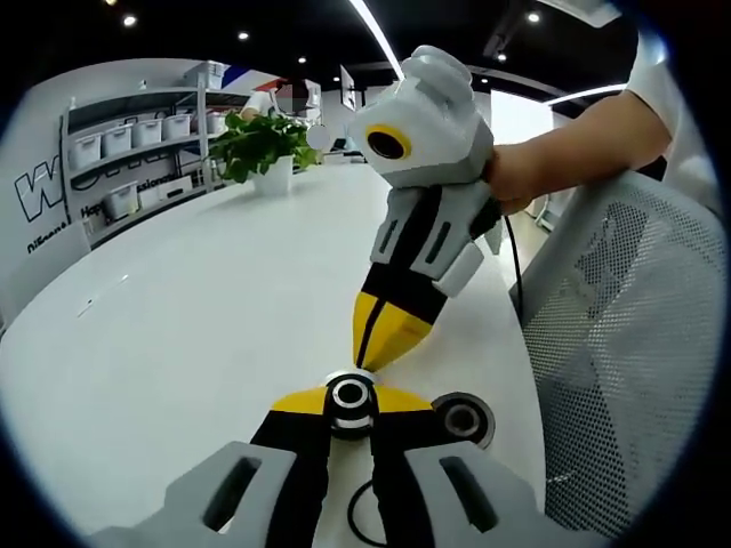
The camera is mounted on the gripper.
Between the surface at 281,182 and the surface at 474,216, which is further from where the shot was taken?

The surface at 281,182 is farther.

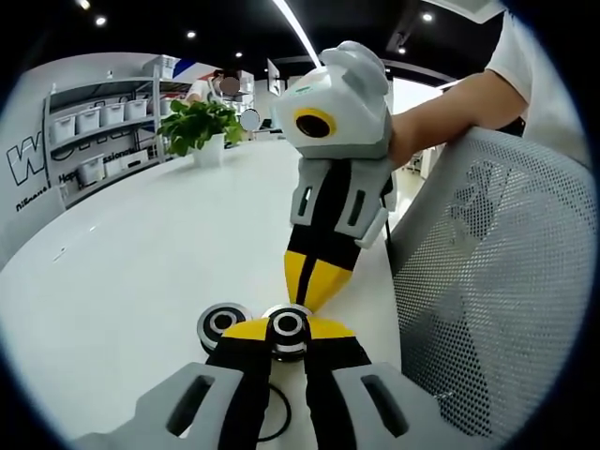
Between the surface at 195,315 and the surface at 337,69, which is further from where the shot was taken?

The surface at 195,315 is farther.

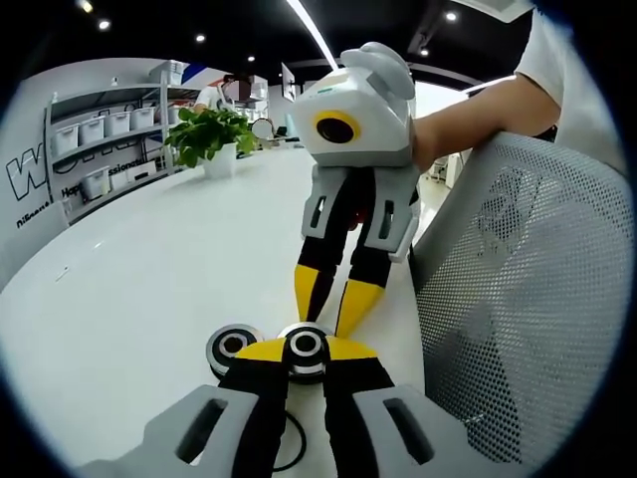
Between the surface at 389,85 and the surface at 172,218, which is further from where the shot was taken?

The surface at 172,218 is farther.

